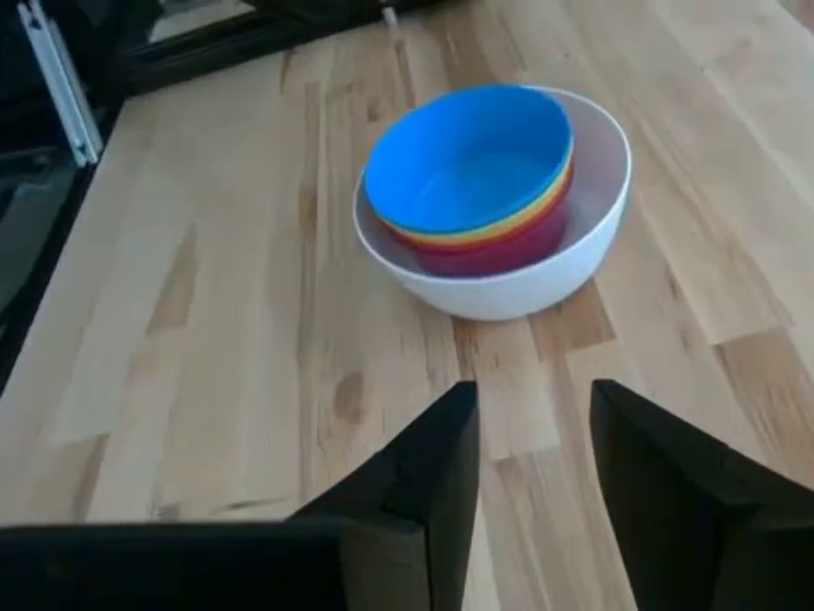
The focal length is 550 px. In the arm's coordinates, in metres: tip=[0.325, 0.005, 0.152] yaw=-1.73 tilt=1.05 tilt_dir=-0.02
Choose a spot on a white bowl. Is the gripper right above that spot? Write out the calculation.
White bowl: at (514, 279)
Spot straight below the gripper: (609, 587)
Gap right in the image ~ -0.025 m
Gap up in the image ~ 0.126 m
Image right, in the arm's axes = (cos(yaw), sin(yaw)) = (cos(-1.73), sin(-1.73)) = (-0.159, -0.987)
Image up, in the arm's axes = (-sin(yaw), cos(yaw)) = (0.987, -0.159)
Move = gap right * image right + gap up * image up = -0.025 * (-0.159, -0.987) + 0.126 * (0.987, -0.159) = (0.128, 0.005) m
New position = tip + move = (0.325, 0.005) + (0.128, 0.005) = (0.453, 0.010) m
Length of the move = sqrt(0.128**2 + 0.005**2) = 0.128 m
Lined up (within 0.02 m)? 0.128 >= 0.02, so no
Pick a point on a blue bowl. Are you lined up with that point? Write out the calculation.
Blue bowl: at (467, 156)
Spot straight below the gripper: (609, 587)
Gap right in the image ~ -0.056 m
Gap up in the image ~ 0.250 m
Image right, in the arm's axes = (cos(yaw), sin(yaw)) = (cos(-1.73), sin(-1.73)) = (-0.159, -0.987)
Image up, in the arm's axes = (-sin(yaw), cos(yaw)) = (0.987, -0.159)
Move = gap right * image right + gap up * image up = -0.056 * (-0.159, -0.987) + 0.250 * (0.987, -0.159) = (0.256, 0.016) m
New position = tip + move = (0.325, 0.005) + (0.256, 0.016) = (0.581, 0.021) m
Length of the move = sqrt(0.256**2 + 0.016**2) = 0.256 m
Lined up (within 0.02 m)? 0.256 >= 0.02, so no
